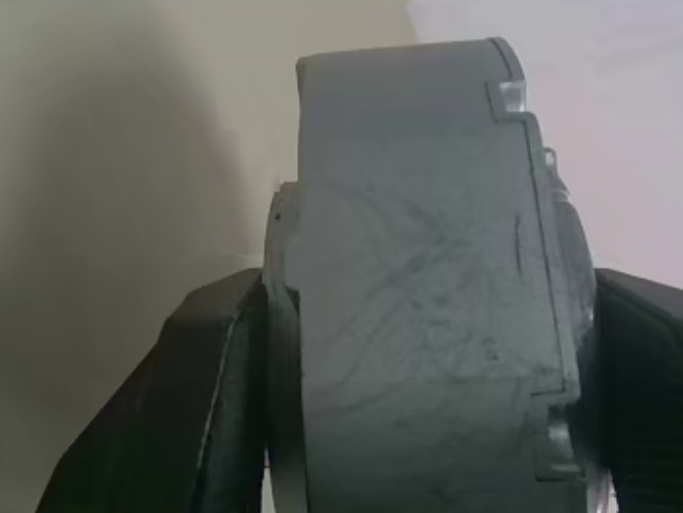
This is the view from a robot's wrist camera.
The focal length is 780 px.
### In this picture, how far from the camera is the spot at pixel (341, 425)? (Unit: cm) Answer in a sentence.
The range from the camera to the spot at pixel (341, 425) is 7.5 centimetres.

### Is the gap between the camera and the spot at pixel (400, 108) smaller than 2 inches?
No

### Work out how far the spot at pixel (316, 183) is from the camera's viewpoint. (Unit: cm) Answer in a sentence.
The range from the camera to the spot at pixel (316, 183) is 8.9 centimetres.

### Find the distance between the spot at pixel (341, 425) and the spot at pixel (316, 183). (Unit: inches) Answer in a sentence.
The vector from the spot at pixel (341, 425) to the spot at pixel (316, 183) has a length of 1.1 inches.

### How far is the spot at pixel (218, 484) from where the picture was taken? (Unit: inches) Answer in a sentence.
The spot at pixel (218, 484) lies at roughly 2.6 inches from the camera.

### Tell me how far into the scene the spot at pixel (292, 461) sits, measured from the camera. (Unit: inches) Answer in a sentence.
From the viewpoint of this photo, the spot at pixel (292, 461) is 3.4 inches away.

